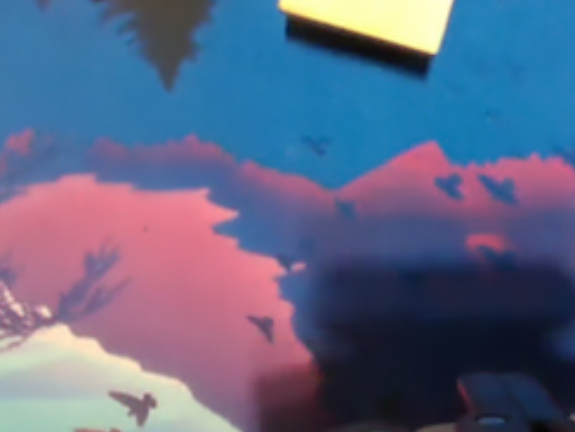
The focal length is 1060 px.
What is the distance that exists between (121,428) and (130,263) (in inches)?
2.66

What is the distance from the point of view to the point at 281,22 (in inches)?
16.36

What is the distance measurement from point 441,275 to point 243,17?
129mm

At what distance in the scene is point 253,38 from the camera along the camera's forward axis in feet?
1.367

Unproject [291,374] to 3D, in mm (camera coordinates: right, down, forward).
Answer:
(2, 63, 434)

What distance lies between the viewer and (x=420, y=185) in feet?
1.385

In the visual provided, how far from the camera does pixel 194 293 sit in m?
0.431

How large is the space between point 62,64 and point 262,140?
8.4cm

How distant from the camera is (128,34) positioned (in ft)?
1.370

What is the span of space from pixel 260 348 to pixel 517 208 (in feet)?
0.384

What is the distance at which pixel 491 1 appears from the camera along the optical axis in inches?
16.22

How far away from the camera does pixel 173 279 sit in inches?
16.94

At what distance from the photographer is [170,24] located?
417 mm

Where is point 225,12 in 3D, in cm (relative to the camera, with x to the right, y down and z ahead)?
(-2.5, -8.0, 41.6)

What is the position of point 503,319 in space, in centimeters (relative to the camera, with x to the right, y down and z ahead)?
(8.7, 4.2, 42.8)

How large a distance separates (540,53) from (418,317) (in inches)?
4.56

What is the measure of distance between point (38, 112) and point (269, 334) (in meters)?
0.127

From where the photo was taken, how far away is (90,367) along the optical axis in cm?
43.6
